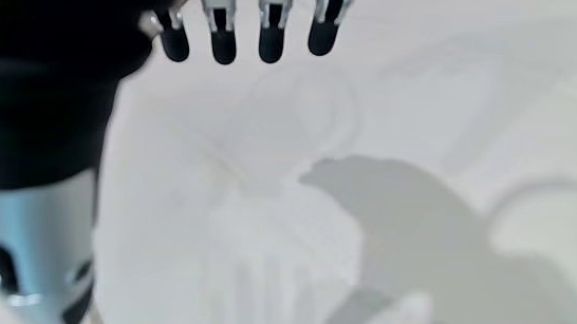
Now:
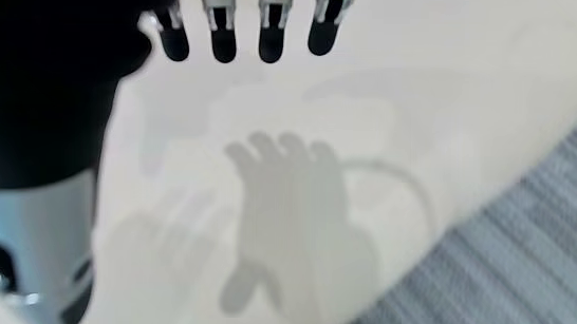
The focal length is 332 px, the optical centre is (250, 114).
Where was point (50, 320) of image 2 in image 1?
on the gripper
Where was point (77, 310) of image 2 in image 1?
on the gripper
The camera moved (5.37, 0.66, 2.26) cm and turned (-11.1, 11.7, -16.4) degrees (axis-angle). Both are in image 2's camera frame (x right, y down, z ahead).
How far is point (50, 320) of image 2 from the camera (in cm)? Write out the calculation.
In image 1: it moves with the camera, so can't triangulate
Depth: about 7.2 cm
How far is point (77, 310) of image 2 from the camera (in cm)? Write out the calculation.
In image 1: it moves with the camera, so can't triangulate
Depth: about 7.6 cm
